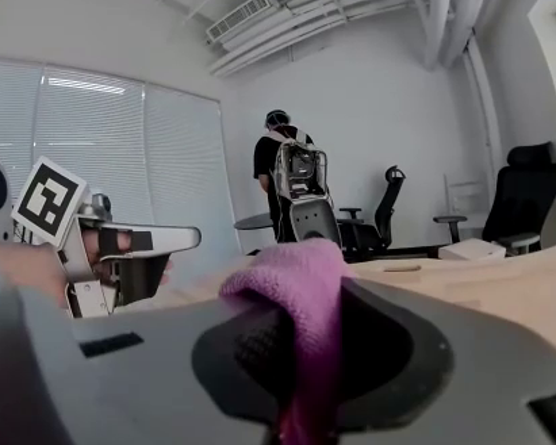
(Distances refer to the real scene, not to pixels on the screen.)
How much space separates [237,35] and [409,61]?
1.970 metres

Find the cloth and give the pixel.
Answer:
[300, 332]

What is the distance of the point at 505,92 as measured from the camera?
2.337ft

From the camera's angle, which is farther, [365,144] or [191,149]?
[191,149]

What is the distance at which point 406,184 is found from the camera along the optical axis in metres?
1.766

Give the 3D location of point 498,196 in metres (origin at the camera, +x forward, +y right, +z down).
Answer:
(0.854, 1.415, -0.087)

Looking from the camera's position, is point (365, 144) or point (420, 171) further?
point (365, 144)

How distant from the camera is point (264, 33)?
1.708m

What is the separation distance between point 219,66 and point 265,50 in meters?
0.691

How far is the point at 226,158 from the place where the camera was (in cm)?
273.0

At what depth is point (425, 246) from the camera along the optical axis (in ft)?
5.908

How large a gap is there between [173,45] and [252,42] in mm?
1038

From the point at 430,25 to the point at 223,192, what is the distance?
2.838 metres

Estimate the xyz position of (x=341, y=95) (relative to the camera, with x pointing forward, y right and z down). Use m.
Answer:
(1.908, 0.668, -1.412)

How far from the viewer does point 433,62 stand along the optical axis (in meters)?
1.148

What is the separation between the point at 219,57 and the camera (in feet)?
7.917

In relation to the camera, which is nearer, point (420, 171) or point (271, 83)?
point (420, 171)

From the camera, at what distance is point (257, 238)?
3.123 m
